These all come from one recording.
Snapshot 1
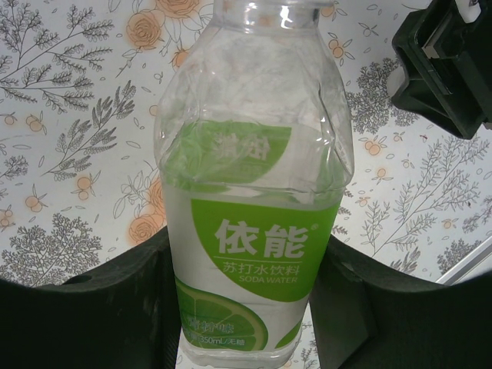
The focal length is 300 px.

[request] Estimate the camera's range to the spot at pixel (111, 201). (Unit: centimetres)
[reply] Around 27.0 cm
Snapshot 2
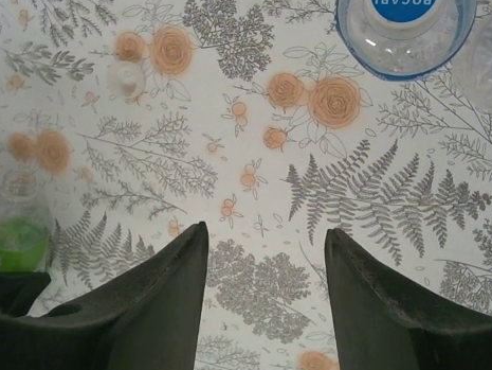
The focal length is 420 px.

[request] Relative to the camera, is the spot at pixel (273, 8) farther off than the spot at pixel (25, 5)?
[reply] No
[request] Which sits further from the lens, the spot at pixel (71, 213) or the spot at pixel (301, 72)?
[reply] The spot at pixel (71, 213)
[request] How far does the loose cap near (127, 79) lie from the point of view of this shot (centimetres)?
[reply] Around 38.1 cm
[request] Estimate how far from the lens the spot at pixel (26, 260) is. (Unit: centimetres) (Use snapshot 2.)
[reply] Around 43.6 cm
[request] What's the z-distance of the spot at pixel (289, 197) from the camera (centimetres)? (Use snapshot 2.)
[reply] Around 35.2 cm
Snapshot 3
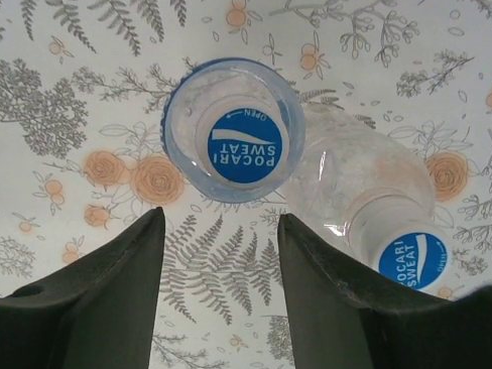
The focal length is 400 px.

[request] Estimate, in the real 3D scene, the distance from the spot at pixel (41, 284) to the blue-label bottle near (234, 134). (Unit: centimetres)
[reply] Around 8.0 cm
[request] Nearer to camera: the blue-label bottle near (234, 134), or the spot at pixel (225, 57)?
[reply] The blue-label bottle near (234, 134)
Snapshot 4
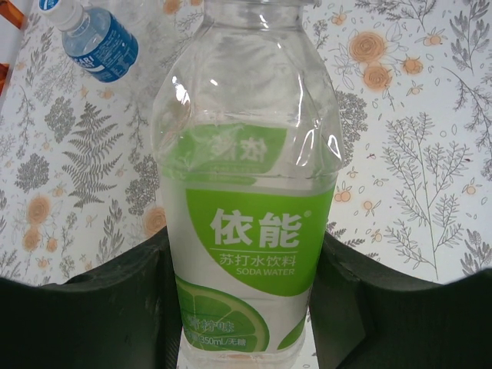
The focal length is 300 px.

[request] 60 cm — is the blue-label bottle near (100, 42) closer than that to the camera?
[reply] Yes
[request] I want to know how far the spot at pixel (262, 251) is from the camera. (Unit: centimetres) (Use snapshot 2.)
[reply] Around 37.3 cm
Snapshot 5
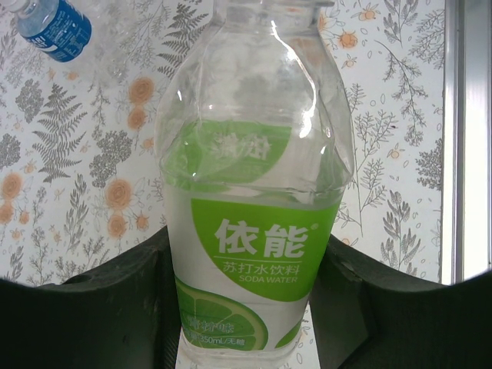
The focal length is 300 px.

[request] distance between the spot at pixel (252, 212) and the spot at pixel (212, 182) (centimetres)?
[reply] Around 1.4 cm
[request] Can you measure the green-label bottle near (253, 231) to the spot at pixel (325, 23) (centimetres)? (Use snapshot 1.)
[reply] Around 24.3 cm
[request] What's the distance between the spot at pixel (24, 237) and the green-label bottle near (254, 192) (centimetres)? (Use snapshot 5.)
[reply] Around 47.9 cm
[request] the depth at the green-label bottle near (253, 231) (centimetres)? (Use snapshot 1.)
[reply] Around 8.7 cm
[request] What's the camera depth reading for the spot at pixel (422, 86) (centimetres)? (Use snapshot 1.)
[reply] Around 21.8 cm
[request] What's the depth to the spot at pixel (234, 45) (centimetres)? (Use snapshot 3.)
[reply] Around 26.7 cm
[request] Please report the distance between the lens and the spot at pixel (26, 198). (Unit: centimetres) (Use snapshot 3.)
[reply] Around 29.6 cm
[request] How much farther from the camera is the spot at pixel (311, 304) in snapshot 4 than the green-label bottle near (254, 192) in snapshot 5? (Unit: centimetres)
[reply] 3.4 cm
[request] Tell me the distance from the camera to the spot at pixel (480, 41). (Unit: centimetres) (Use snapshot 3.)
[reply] Around 27.6 cm
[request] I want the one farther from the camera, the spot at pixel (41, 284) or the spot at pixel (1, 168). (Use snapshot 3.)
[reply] The spot at pixel (1, 168)
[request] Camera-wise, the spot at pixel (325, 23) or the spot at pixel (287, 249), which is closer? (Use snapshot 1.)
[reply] The spot at pixel (287, 249)
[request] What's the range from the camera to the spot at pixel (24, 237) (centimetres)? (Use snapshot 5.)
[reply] Around 43.2 cm
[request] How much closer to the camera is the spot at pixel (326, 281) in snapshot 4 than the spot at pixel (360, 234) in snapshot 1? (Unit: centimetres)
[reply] 20.7 cm
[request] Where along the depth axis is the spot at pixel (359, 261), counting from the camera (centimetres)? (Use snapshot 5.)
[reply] Around 8.8 cm
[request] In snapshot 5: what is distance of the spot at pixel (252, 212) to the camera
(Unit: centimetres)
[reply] Around 8.5 cm
